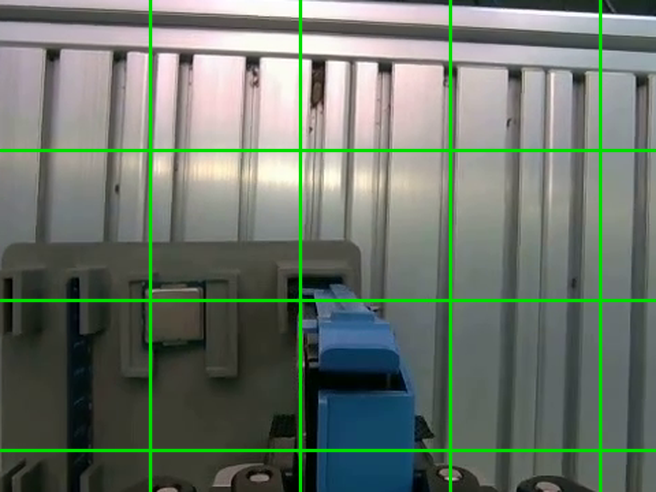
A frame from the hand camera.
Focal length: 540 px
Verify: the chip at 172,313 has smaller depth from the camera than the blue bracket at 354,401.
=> No
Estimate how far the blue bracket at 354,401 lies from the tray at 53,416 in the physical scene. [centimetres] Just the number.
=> 25.9
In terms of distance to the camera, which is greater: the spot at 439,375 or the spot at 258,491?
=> spot at 439,375
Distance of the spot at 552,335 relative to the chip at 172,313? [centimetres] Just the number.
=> 22.5
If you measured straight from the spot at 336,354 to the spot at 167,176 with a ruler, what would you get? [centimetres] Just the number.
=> 23.3
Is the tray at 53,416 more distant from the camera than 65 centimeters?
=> No
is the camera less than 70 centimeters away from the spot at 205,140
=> Yes
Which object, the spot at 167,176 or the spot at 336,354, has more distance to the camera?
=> spot at 167,176
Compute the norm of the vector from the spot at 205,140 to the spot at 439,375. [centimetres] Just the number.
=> 19.8
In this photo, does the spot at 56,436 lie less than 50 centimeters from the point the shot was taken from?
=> Yes
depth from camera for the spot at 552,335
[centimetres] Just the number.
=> 33.3
